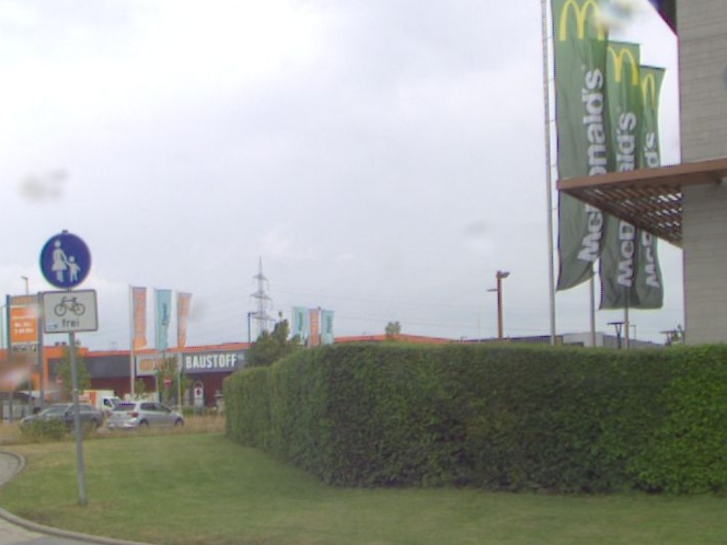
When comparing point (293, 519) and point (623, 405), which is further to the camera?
point (623, 405)

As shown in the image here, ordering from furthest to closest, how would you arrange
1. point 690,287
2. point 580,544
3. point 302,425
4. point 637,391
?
point 690,287, point 302,425, point 637,391, point 580,544

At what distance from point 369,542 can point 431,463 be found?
391 centimetres

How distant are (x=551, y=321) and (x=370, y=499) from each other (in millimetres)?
14260

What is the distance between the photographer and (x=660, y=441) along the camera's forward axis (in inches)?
426

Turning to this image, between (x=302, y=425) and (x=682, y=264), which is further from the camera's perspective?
(x=682, y=264)

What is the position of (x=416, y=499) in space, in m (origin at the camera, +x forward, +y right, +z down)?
(11.31, 0.56, 2.33)

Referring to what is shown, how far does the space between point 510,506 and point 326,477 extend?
3448mm

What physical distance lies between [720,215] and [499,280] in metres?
27.4

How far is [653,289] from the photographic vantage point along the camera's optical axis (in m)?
31.6

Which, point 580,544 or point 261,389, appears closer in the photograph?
point 580,544

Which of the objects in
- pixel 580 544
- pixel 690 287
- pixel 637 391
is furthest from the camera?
pixel 690 287

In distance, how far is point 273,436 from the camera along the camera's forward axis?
18.8 m

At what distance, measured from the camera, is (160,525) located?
974 cm

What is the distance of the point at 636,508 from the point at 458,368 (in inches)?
105

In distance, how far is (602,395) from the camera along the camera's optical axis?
36.6 ft

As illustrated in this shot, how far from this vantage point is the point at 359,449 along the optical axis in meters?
12.9

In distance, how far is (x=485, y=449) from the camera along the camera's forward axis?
1194cm

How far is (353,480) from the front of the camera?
42.4 ft

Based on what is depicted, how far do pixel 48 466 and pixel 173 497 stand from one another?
205 inches

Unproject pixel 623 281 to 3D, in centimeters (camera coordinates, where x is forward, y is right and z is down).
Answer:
(2872, 677, 30)

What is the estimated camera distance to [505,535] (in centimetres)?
879

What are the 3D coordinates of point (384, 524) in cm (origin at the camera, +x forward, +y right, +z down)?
(948, 19, 218)
